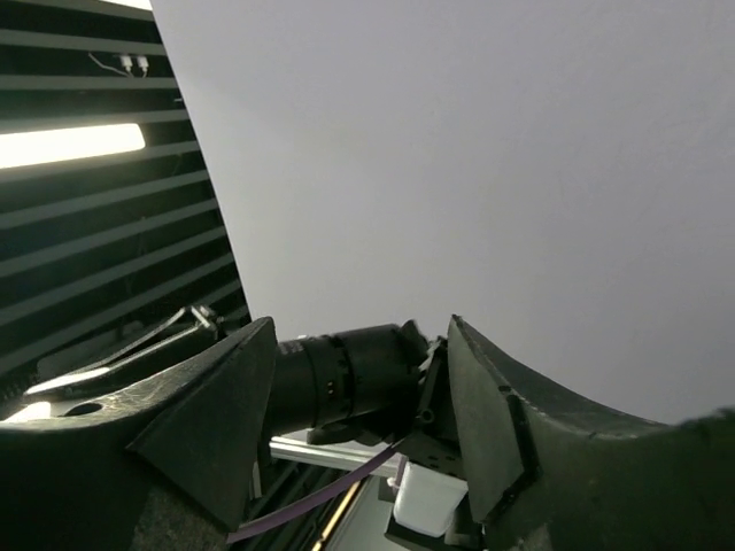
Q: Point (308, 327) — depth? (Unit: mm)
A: ~846 mm
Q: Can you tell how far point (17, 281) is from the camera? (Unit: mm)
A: ~2057 mm
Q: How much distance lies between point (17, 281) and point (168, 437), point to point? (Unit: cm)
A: ~256.6 cm
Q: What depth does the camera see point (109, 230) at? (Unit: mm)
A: ~2500 mm
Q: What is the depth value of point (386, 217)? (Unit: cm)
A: ~70.0 cm
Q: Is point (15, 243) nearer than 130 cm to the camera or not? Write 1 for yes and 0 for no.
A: 0
